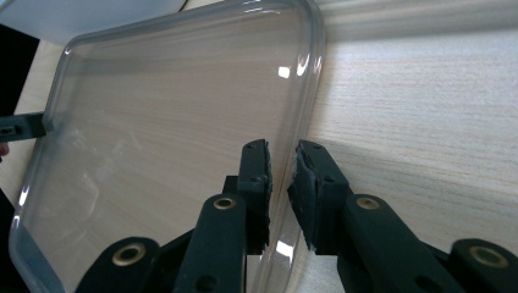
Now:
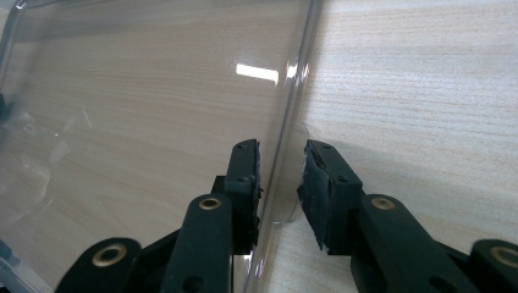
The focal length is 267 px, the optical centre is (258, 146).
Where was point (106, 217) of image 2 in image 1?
hidden
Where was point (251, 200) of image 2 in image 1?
on the gripper
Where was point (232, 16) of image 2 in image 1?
[252, 59]
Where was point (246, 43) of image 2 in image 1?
[265, 89]
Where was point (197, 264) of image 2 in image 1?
on the gripper
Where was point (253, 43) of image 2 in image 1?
[273, 90]
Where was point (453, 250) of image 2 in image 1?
on the gripper
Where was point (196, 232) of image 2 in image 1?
on the gripper
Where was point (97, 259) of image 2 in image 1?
on the gripper
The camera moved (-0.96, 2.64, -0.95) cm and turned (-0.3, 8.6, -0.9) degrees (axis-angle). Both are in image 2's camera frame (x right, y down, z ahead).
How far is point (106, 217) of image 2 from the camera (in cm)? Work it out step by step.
Same point in image 1: hidden, so can't triangulate
Depth ~ 16.4 cm
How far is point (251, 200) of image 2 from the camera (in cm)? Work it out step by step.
Same point in image 1: it moves with the camera, so can't triangulate
Depth ~ 7.0 cm
